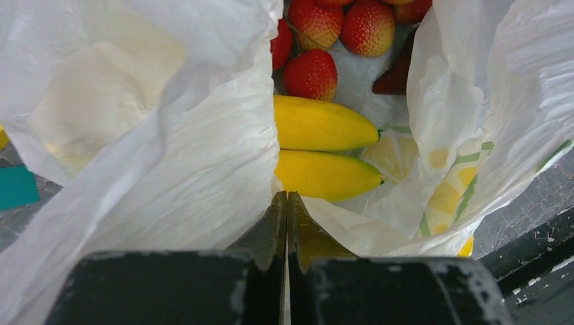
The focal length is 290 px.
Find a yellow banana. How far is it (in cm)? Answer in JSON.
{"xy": [319, 126], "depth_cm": 18.0}
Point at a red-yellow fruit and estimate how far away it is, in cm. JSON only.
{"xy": [367, 33], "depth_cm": 19.1}
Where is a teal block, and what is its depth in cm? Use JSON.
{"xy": [18, 189], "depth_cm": 18.6}
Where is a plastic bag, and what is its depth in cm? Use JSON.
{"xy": [170, 191], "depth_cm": 16.1}
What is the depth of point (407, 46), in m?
0.21
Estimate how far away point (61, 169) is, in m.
0.17
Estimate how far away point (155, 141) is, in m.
0.16
